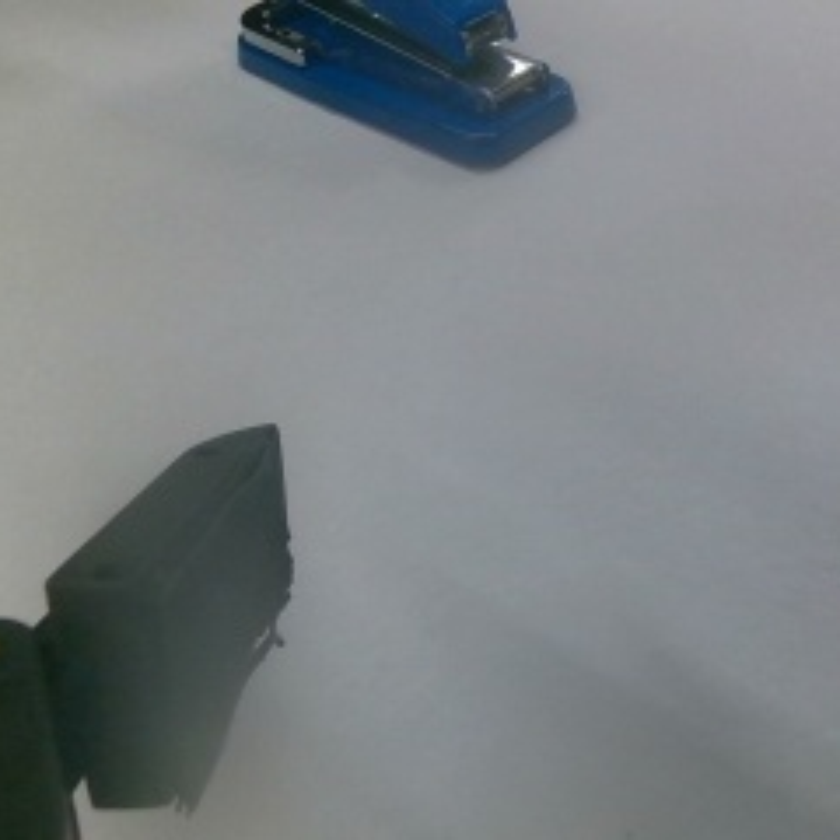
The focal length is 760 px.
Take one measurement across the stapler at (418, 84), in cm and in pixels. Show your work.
Actual size ≈ 10.3 cm
Opposite edges: (281, 84), (568, 84)
Size in the image = 568 - 281 = 287 px
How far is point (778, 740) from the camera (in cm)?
12.5
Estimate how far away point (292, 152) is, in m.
0.248
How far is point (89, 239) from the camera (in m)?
0.223
